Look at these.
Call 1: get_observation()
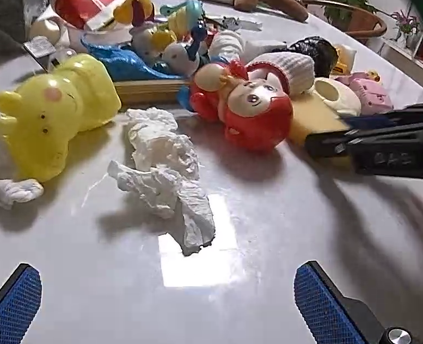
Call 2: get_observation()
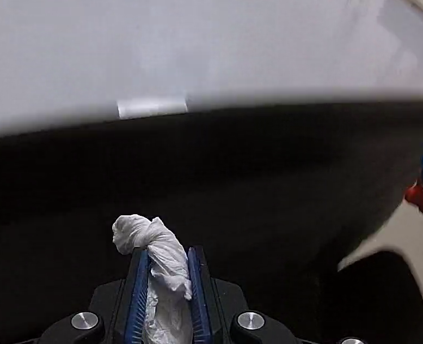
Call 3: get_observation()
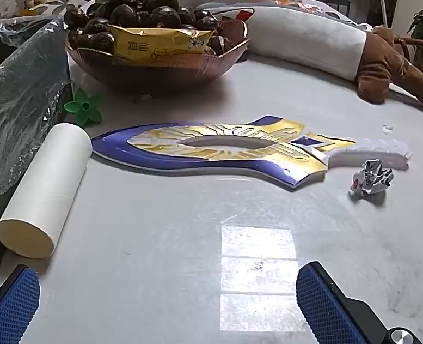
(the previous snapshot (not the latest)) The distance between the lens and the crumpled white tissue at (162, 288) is eleven centimetres.
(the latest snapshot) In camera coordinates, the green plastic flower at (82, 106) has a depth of thirty centimetres.
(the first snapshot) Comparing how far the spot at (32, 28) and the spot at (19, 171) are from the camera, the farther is the spot at (32, 28).
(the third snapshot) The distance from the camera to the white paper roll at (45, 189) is nineteen centimetres.
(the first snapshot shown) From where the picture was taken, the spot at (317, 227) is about nineteen centimetres away.
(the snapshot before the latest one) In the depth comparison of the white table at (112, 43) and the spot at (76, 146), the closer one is the spot at (76, 146).
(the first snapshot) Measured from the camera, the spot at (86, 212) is seventeen centimetres away.
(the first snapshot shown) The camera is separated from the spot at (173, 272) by fifteen centimetres.
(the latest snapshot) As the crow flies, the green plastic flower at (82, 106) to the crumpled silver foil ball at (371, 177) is twenty-seven centimetres.
